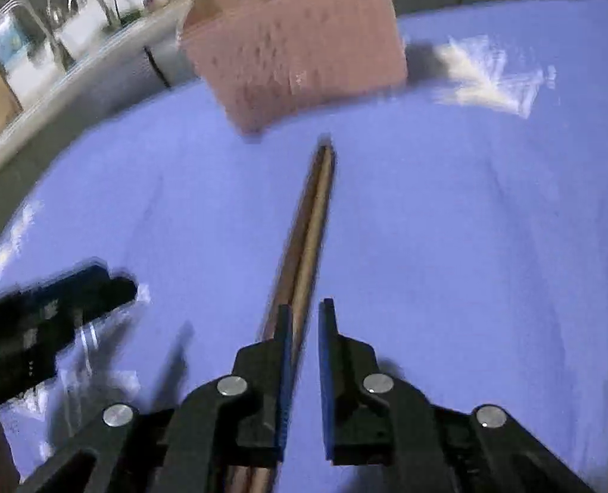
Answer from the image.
**Question:** How far away does the blue cloth at pixel (540, 235) sit from the point where this was shot? Tell me briefly.
**Answer:** The depth is 14.8 centimeters.

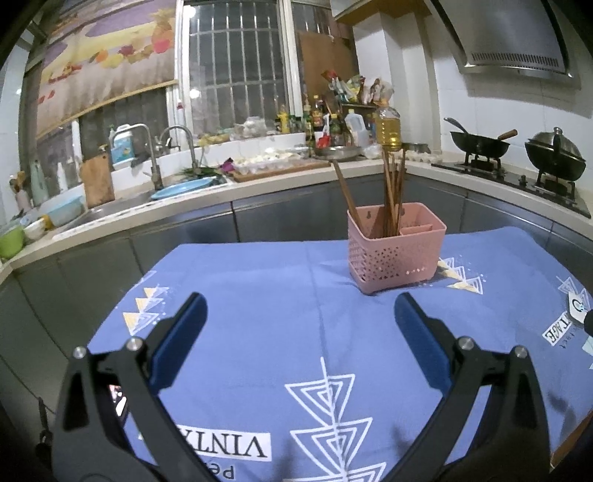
**Question:** How far away does the sink faucet at pixel (156, 175) sit from the point where this was shot? Tell me briefly.
**Answer:** The depth is 87.7 centimeters.

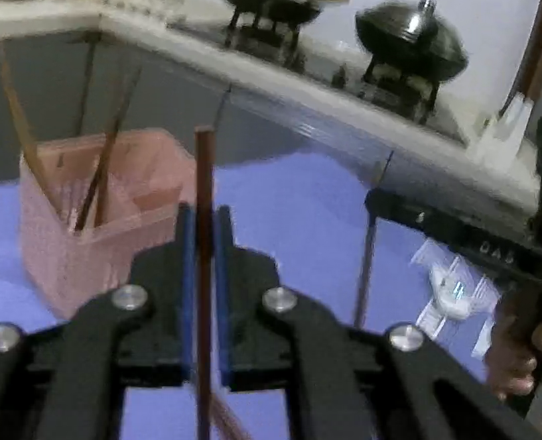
**Question:** How far away does the pink perforated plastic utensil basket at pixel (75, 262) sit from the point where this was shot? Tell me briefly.
**Answer:** The depth is 27.3 centimeters.

